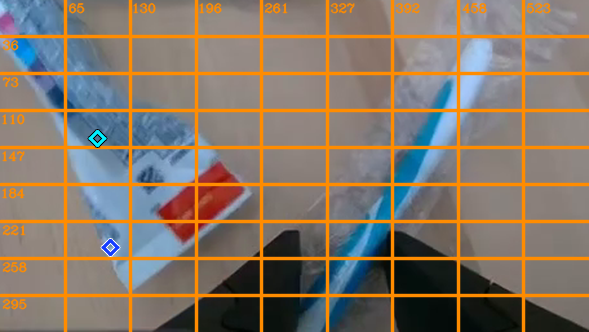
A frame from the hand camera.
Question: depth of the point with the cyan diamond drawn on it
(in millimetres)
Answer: 98

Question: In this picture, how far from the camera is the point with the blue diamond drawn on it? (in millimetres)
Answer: 100

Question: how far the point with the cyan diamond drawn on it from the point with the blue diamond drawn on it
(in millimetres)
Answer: 26

